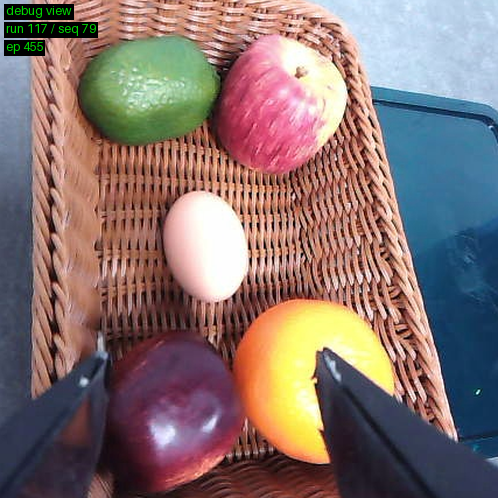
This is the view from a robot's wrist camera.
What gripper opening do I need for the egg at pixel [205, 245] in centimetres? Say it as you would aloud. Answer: four centimetres
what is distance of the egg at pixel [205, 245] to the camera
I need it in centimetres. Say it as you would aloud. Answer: twenty-seven centimetres
